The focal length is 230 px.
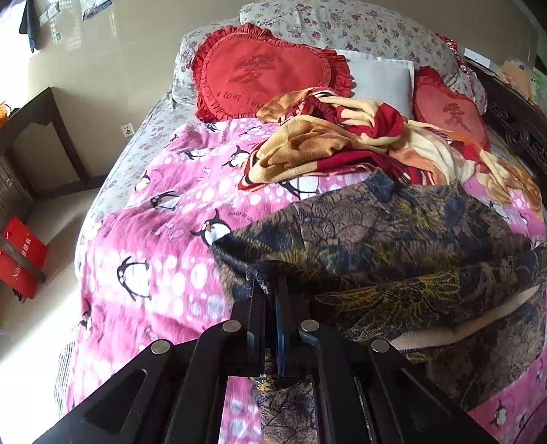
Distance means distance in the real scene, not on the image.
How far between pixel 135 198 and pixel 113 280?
0.523 ft

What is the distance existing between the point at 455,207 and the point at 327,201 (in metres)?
0.204

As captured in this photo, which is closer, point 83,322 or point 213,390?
point 213,390

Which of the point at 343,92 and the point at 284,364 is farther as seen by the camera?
the point at 343,92

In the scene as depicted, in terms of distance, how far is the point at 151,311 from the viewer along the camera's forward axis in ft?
0.685

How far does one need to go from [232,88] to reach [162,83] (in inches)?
26.70

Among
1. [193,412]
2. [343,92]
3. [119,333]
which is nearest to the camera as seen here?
[193,412]

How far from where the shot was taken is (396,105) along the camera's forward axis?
1.764 ft

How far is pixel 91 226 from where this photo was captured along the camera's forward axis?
1.099 feet

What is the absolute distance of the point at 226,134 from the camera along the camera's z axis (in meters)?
0.467

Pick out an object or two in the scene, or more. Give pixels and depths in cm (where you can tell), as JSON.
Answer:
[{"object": "white pillow", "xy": [381, 79], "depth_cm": 52.2}, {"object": "pink penguin blanket", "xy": [167, 245], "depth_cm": 23.0}, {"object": "dark wooden table", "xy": [30, 134]}]

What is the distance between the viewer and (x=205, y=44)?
53.0cm

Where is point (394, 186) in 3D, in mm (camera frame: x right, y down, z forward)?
(145, -43, 245)

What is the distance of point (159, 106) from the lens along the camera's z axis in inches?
26.17

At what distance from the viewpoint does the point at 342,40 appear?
0.541m

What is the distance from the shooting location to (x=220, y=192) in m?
0.299

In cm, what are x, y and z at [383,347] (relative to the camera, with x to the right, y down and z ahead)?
(3.9, 4.4, 6.5)

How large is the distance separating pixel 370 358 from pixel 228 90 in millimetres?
617
